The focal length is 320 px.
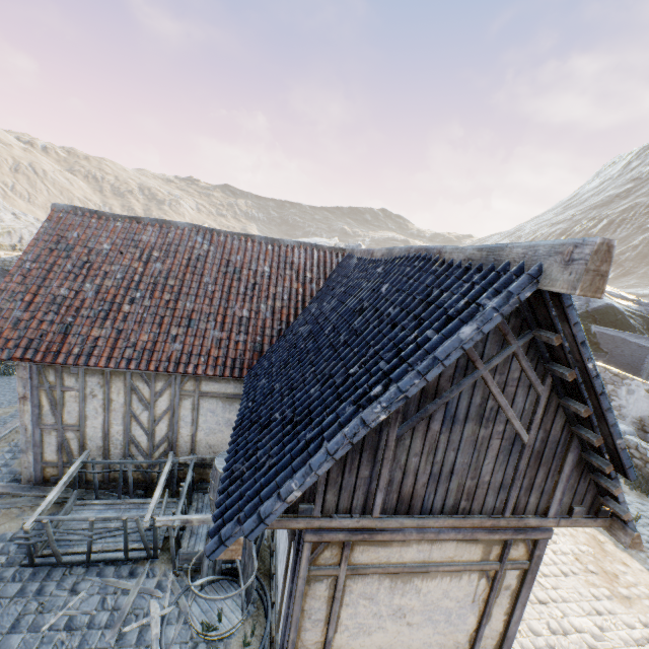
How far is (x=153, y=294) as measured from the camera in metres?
7.61

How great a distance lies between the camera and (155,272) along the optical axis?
791 cm

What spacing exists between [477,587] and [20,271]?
10.2 meters

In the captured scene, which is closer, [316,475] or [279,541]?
[316,475]

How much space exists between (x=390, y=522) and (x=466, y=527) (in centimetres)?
94

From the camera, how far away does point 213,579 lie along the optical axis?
5.60 m

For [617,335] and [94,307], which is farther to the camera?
[617,335]

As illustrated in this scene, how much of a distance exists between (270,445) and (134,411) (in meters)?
4.83

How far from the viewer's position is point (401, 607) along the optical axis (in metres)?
3.85

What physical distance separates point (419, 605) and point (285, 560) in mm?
1805

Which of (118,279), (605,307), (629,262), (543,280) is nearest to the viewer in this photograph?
(543,280)

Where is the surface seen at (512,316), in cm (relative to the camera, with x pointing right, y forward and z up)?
(187, 322, 8)

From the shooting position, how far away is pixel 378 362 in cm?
342

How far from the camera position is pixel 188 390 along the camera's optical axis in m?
7.05

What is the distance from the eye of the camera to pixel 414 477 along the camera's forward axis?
137 inches

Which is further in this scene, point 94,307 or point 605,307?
point 605,307

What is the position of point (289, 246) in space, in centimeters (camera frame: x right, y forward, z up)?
(-101, 936, 224)

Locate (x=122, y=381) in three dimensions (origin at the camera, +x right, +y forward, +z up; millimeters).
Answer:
(-4240, 6801, -1201)

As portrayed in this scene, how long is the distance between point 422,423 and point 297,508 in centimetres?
155

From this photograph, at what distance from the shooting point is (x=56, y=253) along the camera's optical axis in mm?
7621

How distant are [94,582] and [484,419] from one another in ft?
21.8

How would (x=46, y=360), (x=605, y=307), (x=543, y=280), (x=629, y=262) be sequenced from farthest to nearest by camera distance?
(x=629, y=262), (x=605, y=307), (x=46, y=360), (x=543, y=280)

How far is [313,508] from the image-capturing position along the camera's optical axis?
11.0 feet
